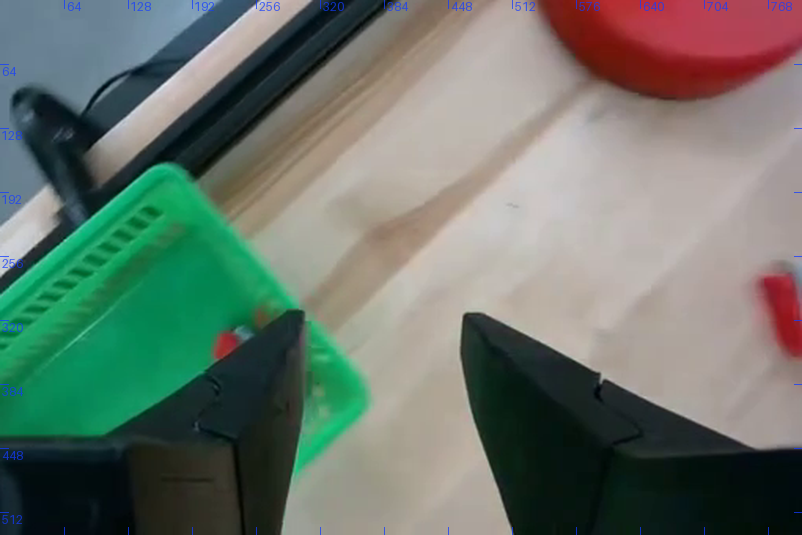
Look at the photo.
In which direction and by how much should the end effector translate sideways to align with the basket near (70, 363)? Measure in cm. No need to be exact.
Probably 13 cm to the left.
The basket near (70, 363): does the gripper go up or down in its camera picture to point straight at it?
It has to go down to point at the basket near (70, 363).
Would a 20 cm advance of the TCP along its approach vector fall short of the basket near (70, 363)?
no
